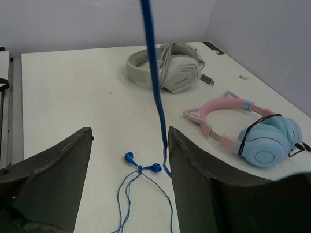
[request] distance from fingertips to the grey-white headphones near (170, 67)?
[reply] 17.3 inches
